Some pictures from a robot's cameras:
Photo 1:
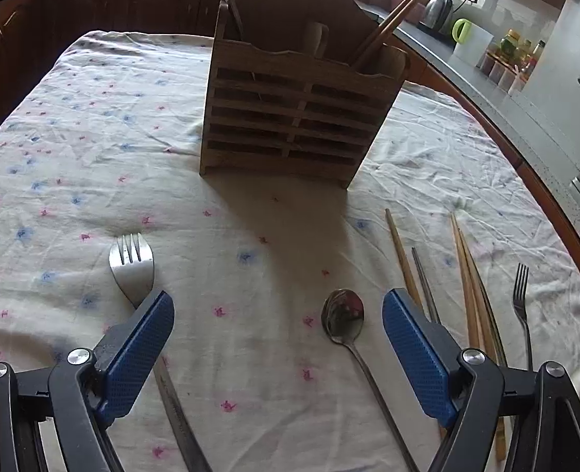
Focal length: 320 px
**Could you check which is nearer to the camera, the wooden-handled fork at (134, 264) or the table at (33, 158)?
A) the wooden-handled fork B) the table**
A) the wooden-handled fork

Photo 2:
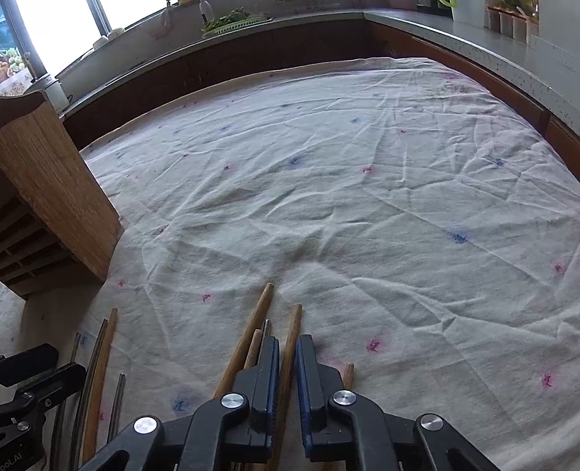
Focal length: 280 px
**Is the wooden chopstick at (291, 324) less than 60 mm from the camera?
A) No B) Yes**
A) No

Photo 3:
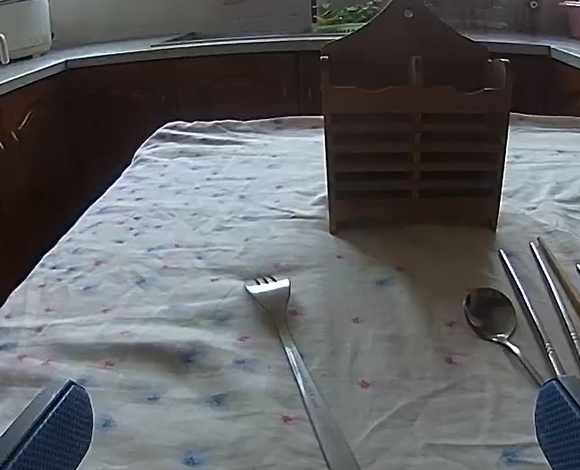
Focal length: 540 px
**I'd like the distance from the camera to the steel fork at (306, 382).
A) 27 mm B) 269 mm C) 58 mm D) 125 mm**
B) 269 mm

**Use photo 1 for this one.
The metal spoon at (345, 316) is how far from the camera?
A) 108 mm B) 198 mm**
B) 198 mm

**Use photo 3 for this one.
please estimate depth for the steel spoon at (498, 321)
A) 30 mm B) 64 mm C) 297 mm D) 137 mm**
C) 297 mm

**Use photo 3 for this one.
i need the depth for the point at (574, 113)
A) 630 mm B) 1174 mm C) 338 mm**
B) 1174 mm

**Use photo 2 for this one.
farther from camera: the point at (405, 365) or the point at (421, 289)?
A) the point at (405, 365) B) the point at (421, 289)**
B) the point at (421, 289)

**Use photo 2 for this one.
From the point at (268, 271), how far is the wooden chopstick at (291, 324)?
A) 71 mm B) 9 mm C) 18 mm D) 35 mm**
D) 35 mm

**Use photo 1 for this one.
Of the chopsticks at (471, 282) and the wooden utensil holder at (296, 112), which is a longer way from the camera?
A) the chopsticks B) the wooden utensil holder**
A) the chopsticks

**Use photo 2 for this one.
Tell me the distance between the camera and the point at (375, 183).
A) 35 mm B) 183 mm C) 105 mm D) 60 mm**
B) 183 mm

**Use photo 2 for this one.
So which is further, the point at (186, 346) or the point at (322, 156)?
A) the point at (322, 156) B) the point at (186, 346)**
A) the point at (322, 156)

